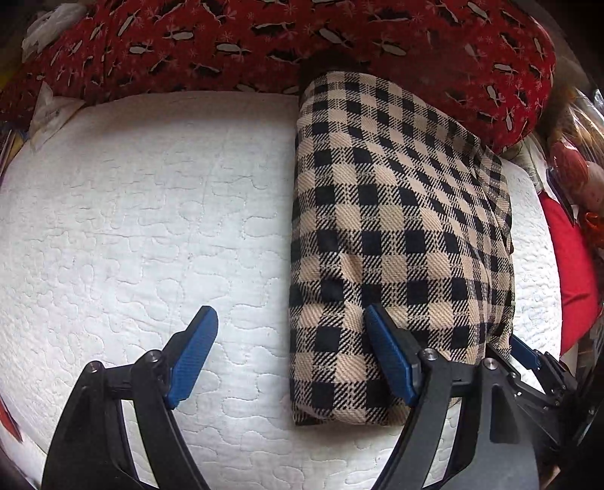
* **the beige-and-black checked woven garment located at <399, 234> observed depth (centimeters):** 12.0
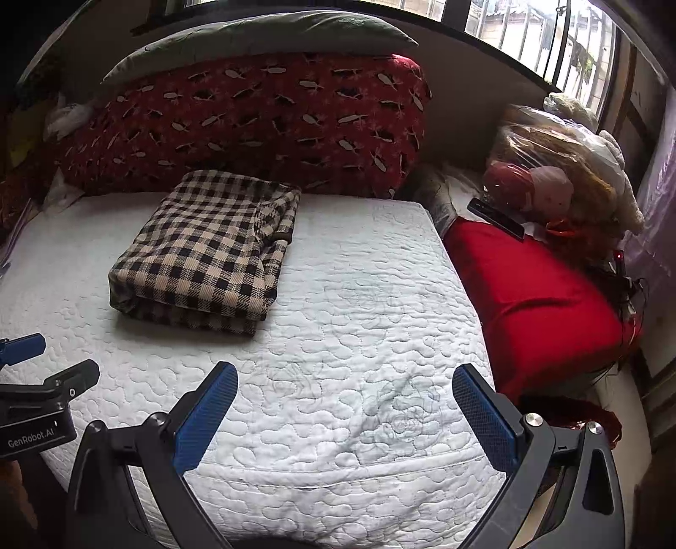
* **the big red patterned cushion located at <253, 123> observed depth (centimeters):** 45.3
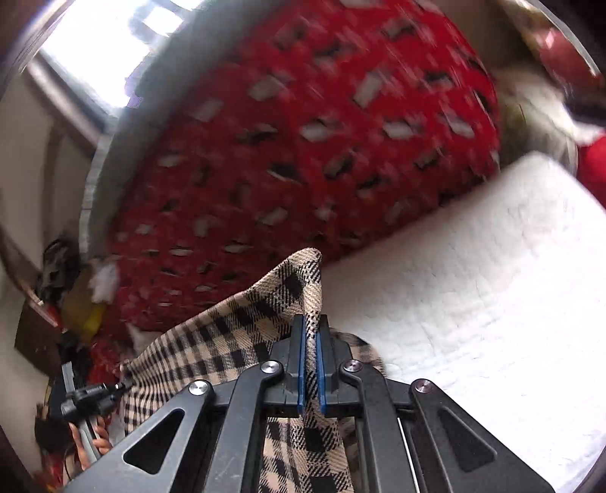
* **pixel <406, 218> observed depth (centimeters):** 28.4
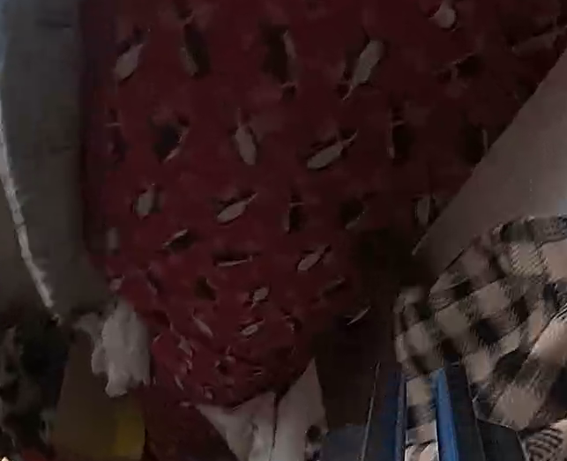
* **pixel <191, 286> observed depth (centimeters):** 60.5
